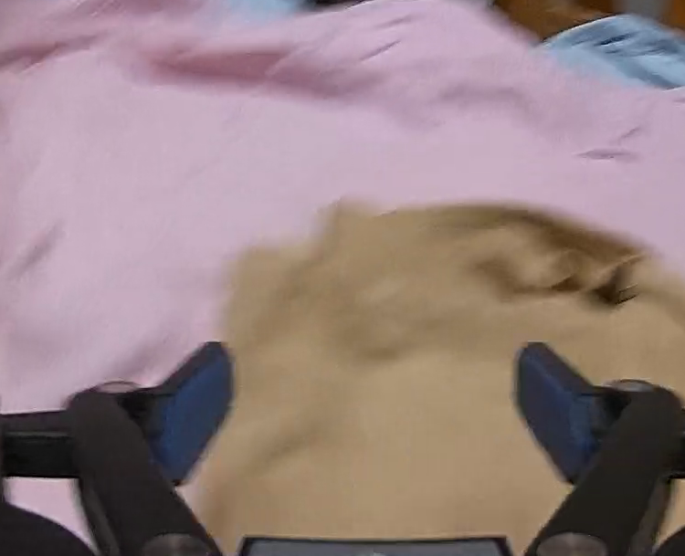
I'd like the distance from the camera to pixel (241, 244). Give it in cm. 32.8 cm
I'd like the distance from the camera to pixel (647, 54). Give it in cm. 65.2 cm
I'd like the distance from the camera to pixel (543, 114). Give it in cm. 49.5 cm
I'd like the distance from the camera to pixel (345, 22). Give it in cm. 48.7 cm
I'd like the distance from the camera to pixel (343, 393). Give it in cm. 26.8 cm
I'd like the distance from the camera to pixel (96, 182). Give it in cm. 33.7 cm
